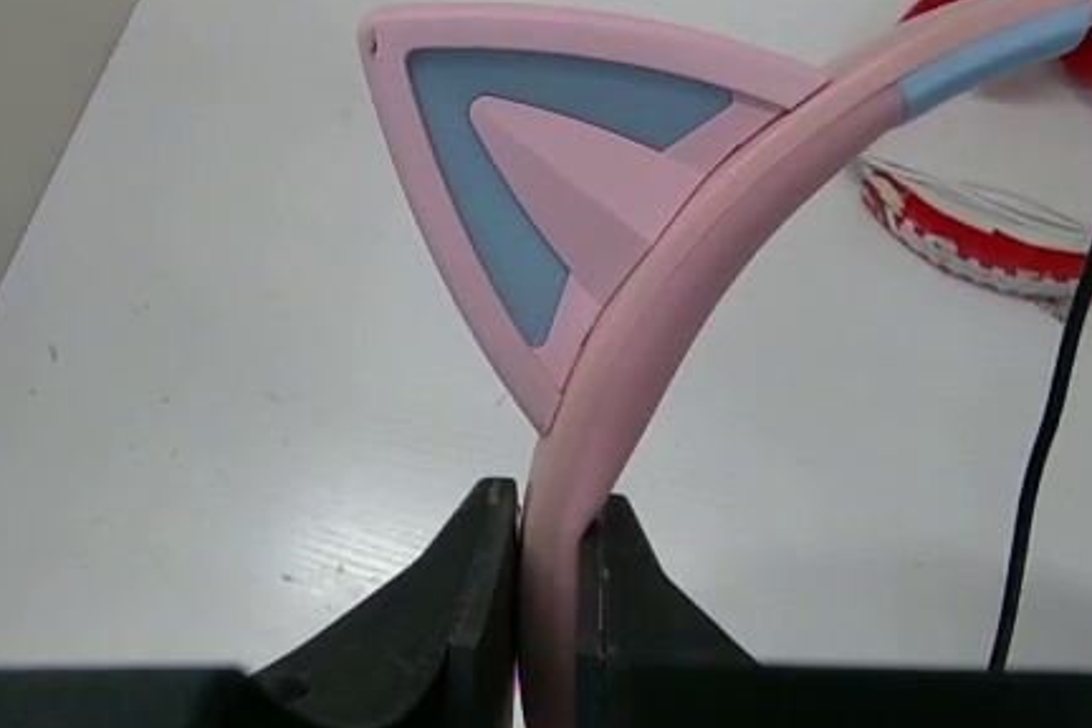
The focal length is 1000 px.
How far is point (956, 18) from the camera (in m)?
0.10
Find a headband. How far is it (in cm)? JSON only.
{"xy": [984, 246], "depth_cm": 47.2}
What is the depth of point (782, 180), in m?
0.11
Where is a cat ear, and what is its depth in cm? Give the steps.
Position in the image: (552, 135)
Edge pixels: (382, 11), (658, 232)
Apparent size = √((658 − 382)² + (232 − 11)²) = 354 px
True size ≈ 3.9 cm
Distance from the camera = focal length × true size / apparent size = 1000 × 3.9 / 354 = 11.0 cm
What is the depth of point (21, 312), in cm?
52.8
